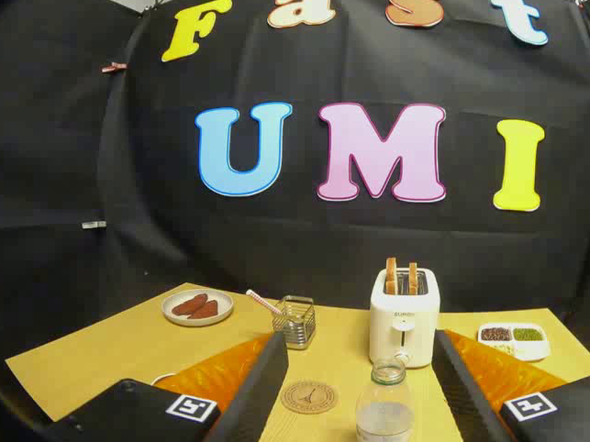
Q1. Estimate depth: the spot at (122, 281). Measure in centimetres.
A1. 109.5 centimetres

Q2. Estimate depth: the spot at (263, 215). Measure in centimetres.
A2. 88.6 centimetres

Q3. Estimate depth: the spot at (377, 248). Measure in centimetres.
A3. 79.5 centimetres

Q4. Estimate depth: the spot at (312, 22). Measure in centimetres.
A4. 77.9 centimetres

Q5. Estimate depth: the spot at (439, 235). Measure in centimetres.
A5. 74.5 centimetres

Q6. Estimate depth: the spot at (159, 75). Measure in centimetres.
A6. 97.4 centimetres

